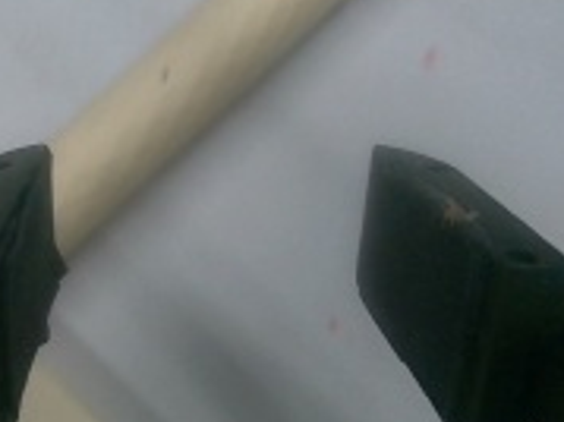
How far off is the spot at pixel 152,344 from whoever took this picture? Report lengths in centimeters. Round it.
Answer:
14 cm
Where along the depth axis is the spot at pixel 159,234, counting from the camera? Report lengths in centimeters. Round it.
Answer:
15 cm
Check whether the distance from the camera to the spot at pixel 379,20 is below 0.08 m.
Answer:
No
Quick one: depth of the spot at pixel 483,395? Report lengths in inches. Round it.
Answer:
3 in
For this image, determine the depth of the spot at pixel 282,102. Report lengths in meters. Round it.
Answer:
0.17 m
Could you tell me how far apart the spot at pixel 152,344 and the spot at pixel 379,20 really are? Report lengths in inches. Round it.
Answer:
4 in
